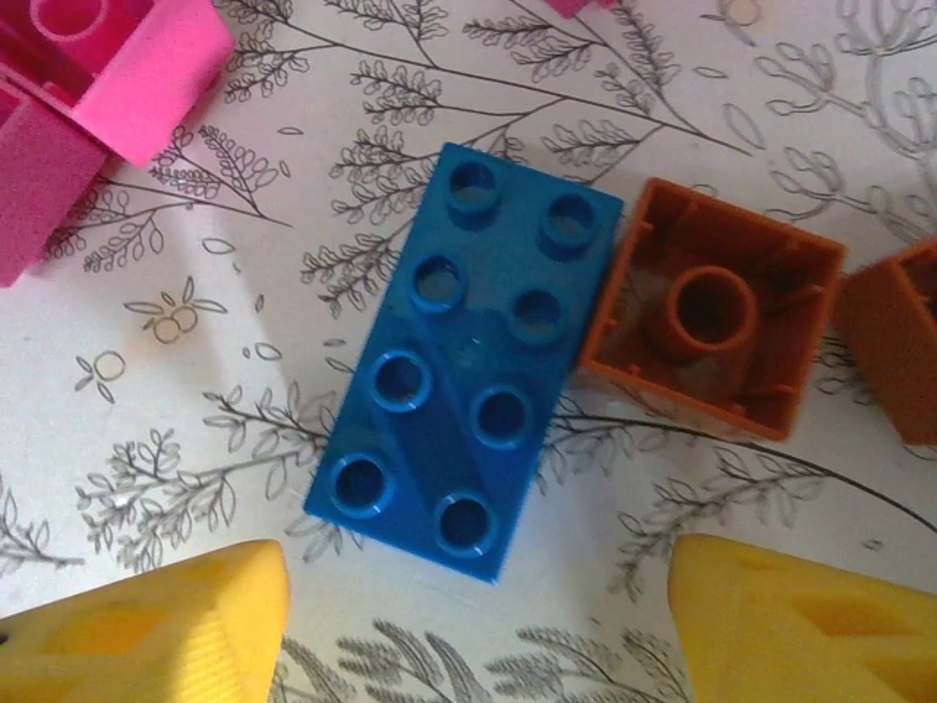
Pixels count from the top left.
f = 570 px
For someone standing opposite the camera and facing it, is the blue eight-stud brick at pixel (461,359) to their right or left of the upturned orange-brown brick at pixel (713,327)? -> right
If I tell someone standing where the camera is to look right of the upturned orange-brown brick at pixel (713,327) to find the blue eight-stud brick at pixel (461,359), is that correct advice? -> no
